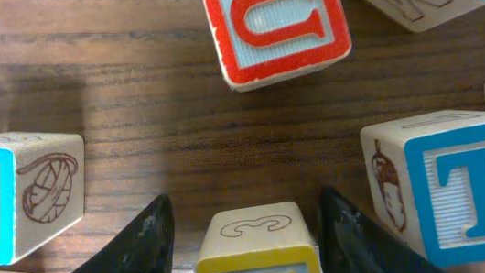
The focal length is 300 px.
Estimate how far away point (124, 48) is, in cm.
10.3
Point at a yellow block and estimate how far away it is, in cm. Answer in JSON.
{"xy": [255, 239], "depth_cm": 7.4}
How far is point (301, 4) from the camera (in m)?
0.068
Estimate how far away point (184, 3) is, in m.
0.101
